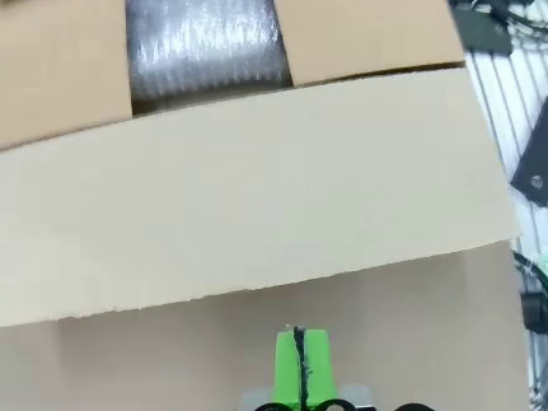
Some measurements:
is the spot at (x=314, y=391) further away than 0.21 meters from cam
[a] Yes [b] No
-> b
The spot at (x=449, y=275) is how far from the camera?
[a] 0.710 meters [b] 0.204 meters [c] 0.380 meters [d] 1.327 meters
-> c
How much depth separates the spot at (x=506, y=211) from the spot at (x=319, y=311)?
[a] 0.121 meters [b] 0.353 meters [c] 0.602 meters [d] 0.207 meters
-> a
What's the depth of the spot at (x=496, y=298) in this frame?
[a] 0.377 meters [b] 0.753 meters
-> a
i need the depth for the spot at (x=448, y=350)
[a] 0.712 meters [b] 0.371 meters
-> b
how far away is the spot at (x=488, y=236) from the camera in this shot
[a] 0.382 meters [b] 0.581 meters [c] 0.252 meters [d] 0.166 meters
-> c
Give the 3D distance separating the spot at (x=488, y=236) and the spot at (x=449, y=275).
[a] 0.138 meters [b] 0.063 meters [c] 0.029 meters [d] 0.013 meters
-> a
Can you estimate how far the spot at (x=319, y=311) is from the spot at (x=448, y=350)?
[a] 0.121 meters [b] 0.251 meters
-> a
